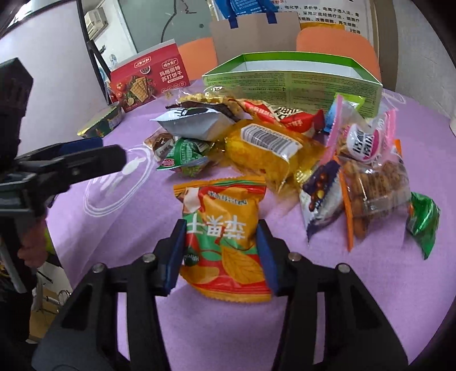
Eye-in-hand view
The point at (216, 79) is 6cm above the table.
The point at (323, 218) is 2cm above the table.
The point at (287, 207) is 0cm above the table.
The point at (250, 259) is 3cm above the table.
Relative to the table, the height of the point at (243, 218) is 3cm.
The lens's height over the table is 13cm.
